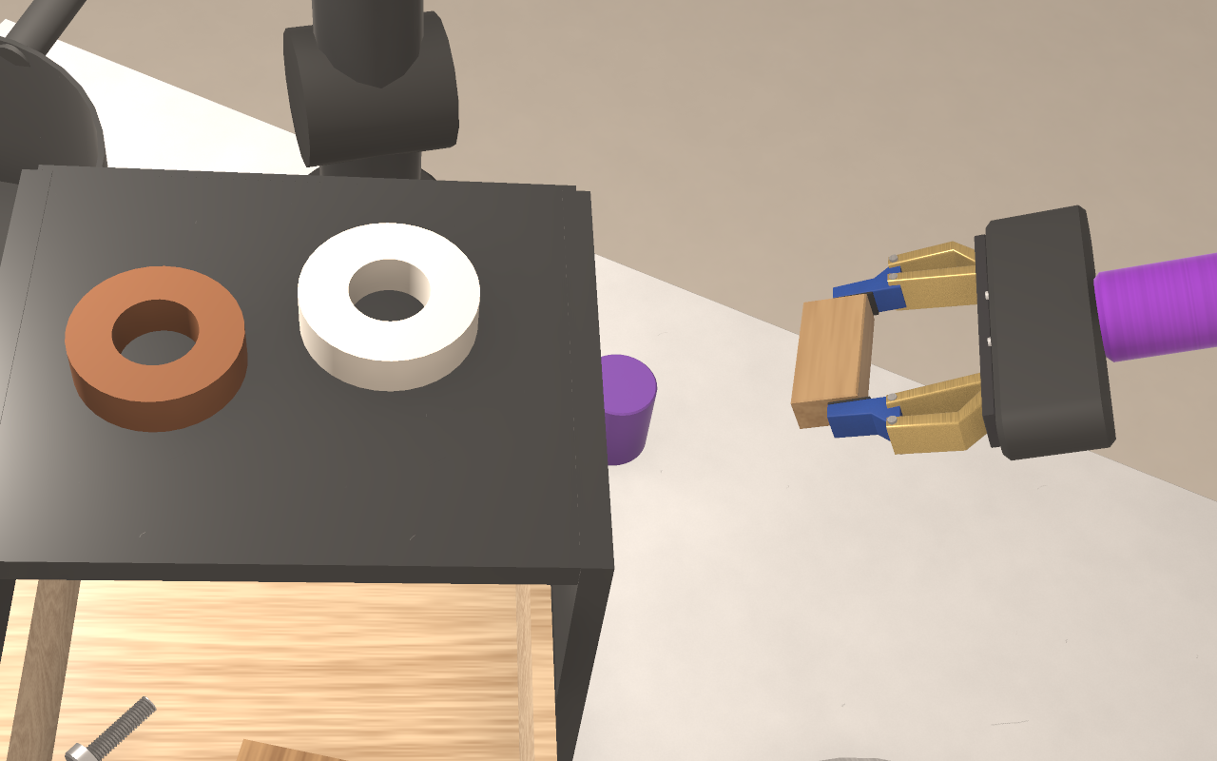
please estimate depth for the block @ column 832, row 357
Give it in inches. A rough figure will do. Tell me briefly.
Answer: 33 inches from the camera.
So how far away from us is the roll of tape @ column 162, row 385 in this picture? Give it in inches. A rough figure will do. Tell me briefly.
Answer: About 24 inches.
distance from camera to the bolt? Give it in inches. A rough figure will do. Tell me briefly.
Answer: 25 inches or so.
